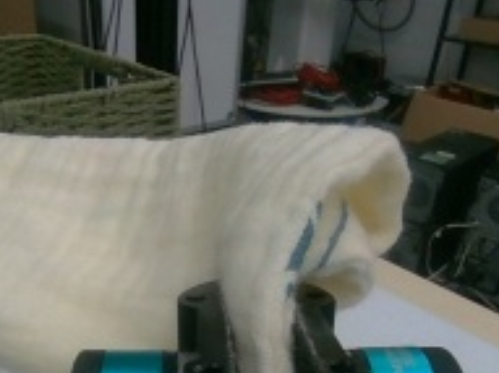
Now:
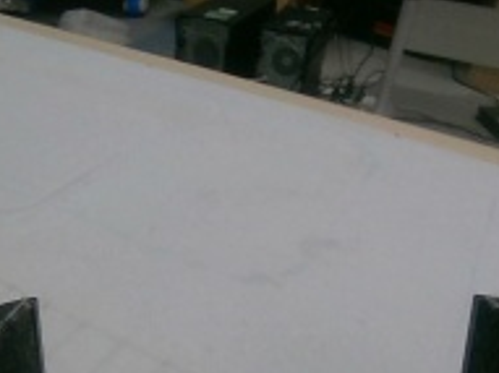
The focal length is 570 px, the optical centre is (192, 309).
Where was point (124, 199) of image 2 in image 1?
out of view
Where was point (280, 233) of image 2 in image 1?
out of view
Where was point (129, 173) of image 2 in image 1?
out of view
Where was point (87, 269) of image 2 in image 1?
out of view
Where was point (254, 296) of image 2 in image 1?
out of view
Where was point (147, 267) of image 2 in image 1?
out of view
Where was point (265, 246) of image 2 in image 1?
out of view
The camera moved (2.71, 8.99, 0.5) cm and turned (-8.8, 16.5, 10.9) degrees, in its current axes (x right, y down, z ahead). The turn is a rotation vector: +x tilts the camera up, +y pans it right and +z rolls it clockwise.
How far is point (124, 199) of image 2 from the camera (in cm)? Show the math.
Same point in image 1: out of view, so can't triangulate
Depth ≈ 30.1 cm
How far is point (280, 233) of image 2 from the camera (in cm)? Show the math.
Same point in image 1: out of view, so can't triangulate
Depth ≈ 28.7 cm
